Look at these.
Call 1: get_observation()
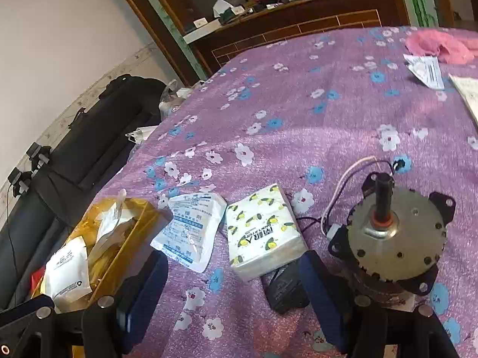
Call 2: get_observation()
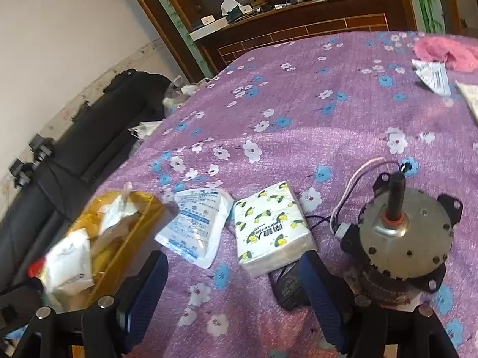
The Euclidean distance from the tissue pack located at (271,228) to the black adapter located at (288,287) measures 43 mm.
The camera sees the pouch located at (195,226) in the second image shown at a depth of 213 mm.
